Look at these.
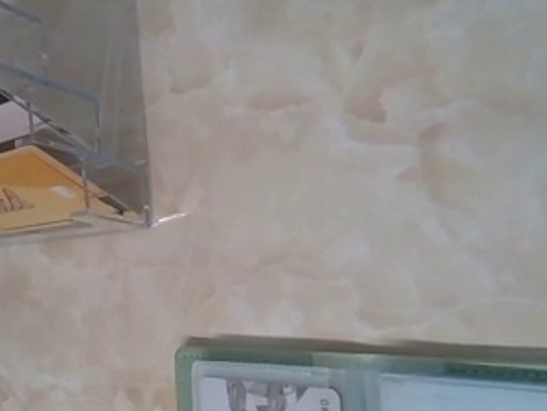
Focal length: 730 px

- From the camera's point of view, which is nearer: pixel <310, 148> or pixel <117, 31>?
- pixel <310, 148>
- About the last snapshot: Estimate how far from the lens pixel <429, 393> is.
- 201 mm
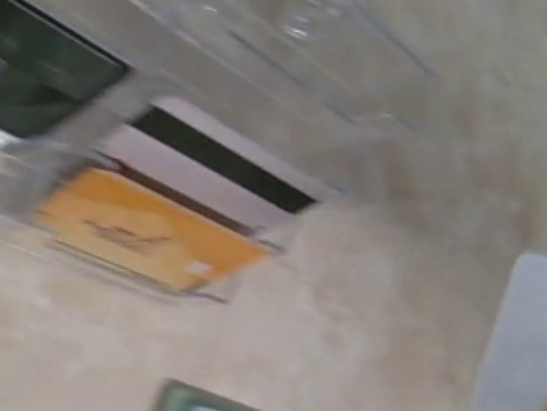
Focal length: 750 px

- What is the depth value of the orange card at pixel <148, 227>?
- 271 mm
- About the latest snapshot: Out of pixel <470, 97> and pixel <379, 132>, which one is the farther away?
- pixel <470, 97>
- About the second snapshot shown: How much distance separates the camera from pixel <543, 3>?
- 563 mm
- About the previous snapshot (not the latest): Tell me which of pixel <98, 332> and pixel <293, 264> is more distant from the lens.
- pixel <98, 332>
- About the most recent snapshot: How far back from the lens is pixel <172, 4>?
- 319 mm
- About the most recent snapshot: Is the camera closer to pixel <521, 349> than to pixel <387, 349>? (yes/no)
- yes
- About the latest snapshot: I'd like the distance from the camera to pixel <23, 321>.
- 269 mm
